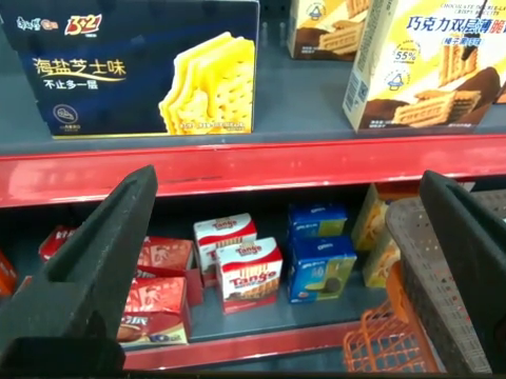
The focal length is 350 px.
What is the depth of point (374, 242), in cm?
68.5
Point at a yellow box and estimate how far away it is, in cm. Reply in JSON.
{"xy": [436, 58], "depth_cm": 25.9}
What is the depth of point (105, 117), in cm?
27.1
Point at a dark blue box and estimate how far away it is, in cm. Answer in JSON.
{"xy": [131, 63], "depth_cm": 24.3}
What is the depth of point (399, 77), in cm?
26.8
